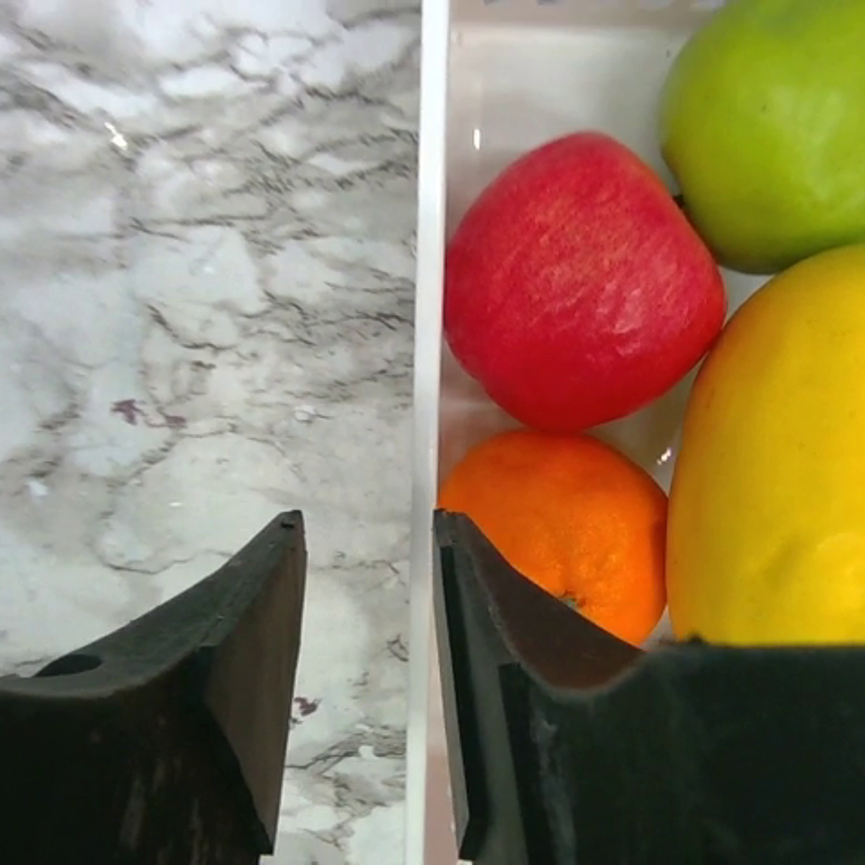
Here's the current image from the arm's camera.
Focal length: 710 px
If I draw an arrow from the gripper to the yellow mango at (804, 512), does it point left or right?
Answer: right
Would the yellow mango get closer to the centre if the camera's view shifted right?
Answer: yes
